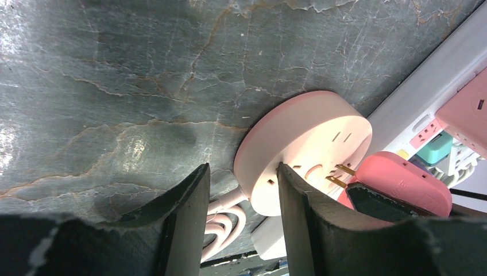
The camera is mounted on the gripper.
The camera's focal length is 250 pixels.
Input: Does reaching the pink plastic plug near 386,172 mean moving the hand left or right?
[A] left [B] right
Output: B
